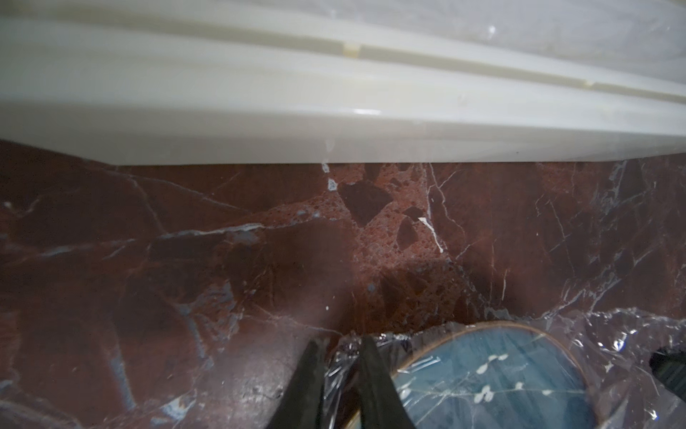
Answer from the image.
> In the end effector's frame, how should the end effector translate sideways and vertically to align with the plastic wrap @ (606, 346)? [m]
Aligning the claw with the plastic wrap @ (606, 346) in the gripper frame takes 0.230 m right and 0.103 m down.
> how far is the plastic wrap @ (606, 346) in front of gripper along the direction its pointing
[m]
In the gripper's forward direction, the gap from the tips to the plastic wrap @ (606, 346) measures 0.075 m.
